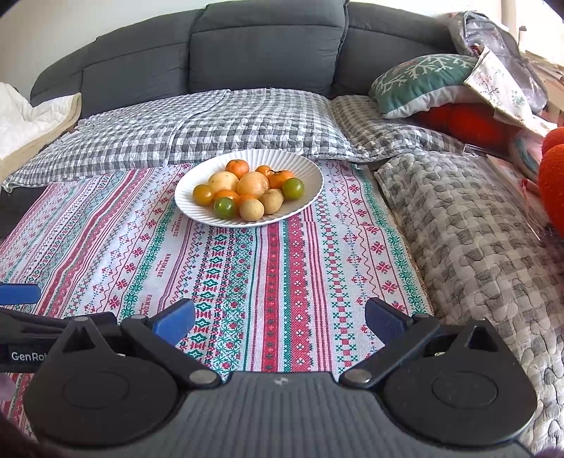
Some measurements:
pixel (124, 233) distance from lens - 33.7 cm
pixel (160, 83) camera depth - 84.0 cm
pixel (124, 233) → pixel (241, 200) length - 18.6 cm
